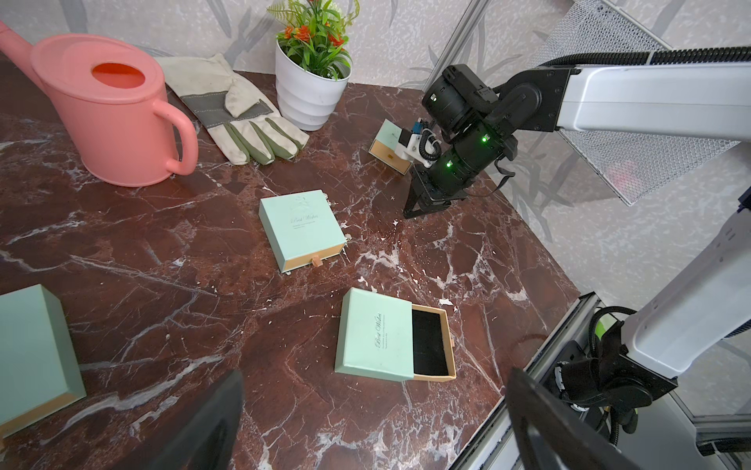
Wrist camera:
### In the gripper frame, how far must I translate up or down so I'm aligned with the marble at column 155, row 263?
7.4 centimetres down

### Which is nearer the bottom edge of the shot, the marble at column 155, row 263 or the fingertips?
the fingertips

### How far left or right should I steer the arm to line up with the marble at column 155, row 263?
24.7 centimetres left

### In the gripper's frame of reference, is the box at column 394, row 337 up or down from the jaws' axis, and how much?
17.3 centimetres down

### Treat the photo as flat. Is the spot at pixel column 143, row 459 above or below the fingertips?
below

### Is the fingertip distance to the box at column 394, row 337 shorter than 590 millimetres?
yes

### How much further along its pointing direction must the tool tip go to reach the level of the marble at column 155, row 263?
roughly 18.9 centimetres

